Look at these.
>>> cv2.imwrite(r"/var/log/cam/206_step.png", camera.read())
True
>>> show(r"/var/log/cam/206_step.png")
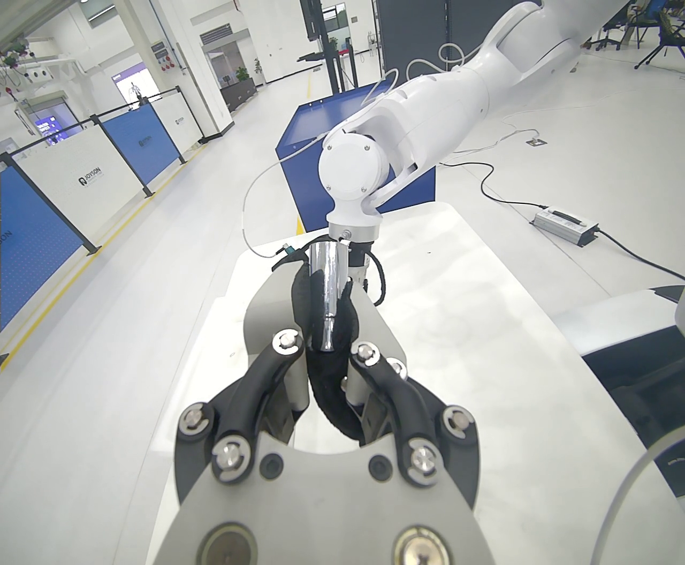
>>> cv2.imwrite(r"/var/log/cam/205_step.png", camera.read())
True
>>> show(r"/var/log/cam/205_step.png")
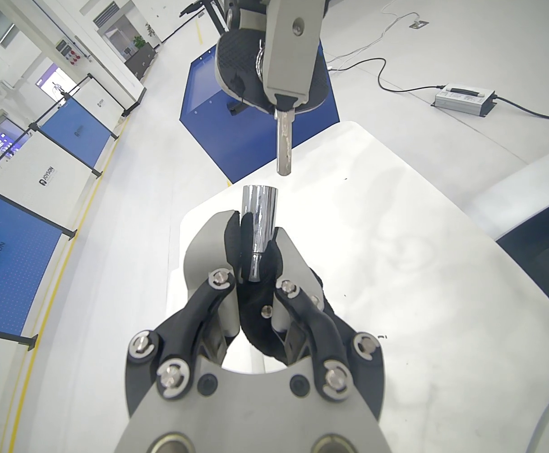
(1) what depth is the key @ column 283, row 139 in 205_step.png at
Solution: The camera is 11.0 centimetres from the key @ column 283, row 139 in 205_step.png.
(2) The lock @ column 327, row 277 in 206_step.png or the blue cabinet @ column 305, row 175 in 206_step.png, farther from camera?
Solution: The blue cabinet is farther.
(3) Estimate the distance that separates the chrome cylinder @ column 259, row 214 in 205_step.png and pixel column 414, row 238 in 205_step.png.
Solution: About 35.3 centimetres, straight-line.
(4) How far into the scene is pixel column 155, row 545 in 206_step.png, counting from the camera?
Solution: Maybe 28.7 centimetres.
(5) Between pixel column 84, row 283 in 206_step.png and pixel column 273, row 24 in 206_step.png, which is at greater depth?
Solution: Probably pixel column 273, row 24 in 206_step.png.
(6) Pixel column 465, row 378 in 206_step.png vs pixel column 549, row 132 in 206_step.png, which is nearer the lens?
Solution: Pixel column 465, row 378 in 206_step.png, I think.
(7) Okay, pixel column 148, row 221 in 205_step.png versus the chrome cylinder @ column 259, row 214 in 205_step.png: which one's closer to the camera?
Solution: It's the chrome cylinder @ column 259, row 214 in 205_step.png.
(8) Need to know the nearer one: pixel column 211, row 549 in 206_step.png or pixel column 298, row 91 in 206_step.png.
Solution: Should be pixel column 211, row 549 in 206_step.png.
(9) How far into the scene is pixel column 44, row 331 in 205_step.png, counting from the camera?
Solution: The depth is 181.1 centimetres.
